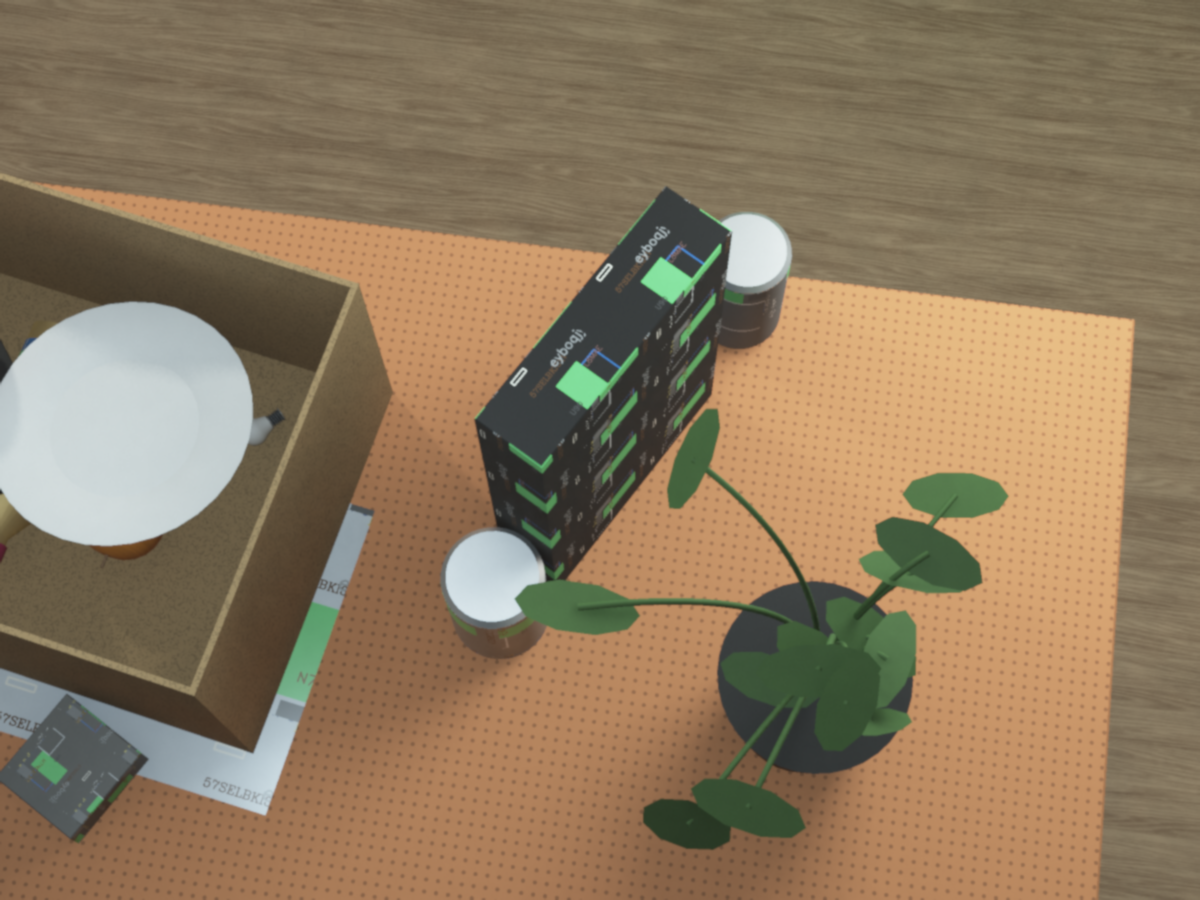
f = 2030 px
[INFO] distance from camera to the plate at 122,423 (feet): 4.7
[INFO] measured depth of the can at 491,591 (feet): 4.7
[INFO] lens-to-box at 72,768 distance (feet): 4.8
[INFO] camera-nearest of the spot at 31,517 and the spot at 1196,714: spot at 31,517
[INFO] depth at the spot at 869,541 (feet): 5.1
